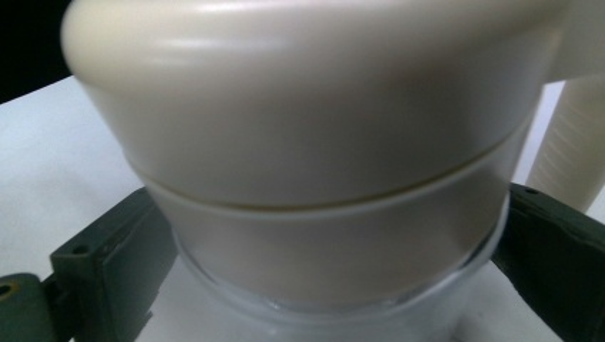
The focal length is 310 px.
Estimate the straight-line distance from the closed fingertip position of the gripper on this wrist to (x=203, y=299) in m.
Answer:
0.07

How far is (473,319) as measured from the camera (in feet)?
0.36

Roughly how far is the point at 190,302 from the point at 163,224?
0.243 ft

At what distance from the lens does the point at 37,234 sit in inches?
6.94

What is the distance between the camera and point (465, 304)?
113 millimetres

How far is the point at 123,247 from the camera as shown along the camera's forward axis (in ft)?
0.20

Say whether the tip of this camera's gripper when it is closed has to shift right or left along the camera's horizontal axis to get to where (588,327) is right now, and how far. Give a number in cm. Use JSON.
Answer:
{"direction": "right", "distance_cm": 4.8}

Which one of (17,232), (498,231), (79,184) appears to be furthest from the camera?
(79,184)

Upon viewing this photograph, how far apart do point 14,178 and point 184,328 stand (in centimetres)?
19.4

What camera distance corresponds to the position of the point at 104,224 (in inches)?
2.54

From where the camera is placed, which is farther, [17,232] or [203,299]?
[17,232]

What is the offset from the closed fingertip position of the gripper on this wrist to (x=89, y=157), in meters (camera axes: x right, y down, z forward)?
(-0.166, -0.016, 0.115)

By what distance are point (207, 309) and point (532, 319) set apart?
0.398 feet

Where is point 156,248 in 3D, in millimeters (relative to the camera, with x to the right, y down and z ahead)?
(-34, 18, 71)

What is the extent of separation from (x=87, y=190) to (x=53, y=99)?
0.19m

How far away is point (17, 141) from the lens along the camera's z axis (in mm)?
260

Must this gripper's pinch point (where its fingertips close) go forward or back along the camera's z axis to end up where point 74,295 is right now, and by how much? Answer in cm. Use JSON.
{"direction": "back", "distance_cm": 5.8}

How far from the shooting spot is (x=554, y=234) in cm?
6.4

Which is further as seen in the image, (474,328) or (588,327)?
(474,328)

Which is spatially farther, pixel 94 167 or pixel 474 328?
pixel 94 167

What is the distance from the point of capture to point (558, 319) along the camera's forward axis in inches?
2.60

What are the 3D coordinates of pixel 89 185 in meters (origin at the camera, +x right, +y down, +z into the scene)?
(-0.139, 0.010, 0.202)

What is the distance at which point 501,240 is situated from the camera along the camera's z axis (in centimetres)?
7.6

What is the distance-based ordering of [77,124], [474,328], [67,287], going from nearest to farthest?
[67,287] < [474,328] < [77,124]

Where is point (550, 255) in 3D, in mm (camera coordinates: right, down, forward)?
(53, 18, 66)

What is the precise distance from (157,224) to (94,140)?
0.718 feet
